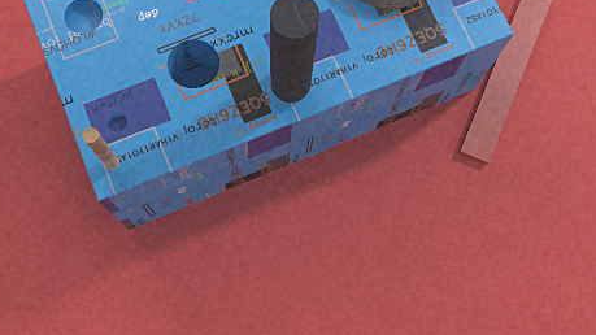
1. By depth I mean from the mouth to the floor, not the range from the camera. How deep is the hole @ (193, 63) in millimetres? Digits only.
29
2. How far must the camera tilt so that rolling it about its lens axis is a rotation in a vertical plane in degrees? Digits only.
75
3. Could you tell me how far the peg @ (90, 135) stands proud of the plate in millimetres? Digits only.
40
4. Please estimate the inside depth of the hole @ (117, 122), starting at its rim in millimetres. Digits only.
4
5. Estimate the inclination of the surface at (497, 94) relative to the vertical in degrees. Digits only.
90
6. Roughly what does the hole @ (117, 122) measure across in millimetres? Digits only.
8
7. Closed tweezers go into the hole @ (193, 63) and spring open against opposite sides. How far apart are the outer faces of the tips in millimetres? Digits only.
23
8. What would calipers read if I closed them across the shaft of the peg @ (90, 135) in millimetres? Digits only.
6
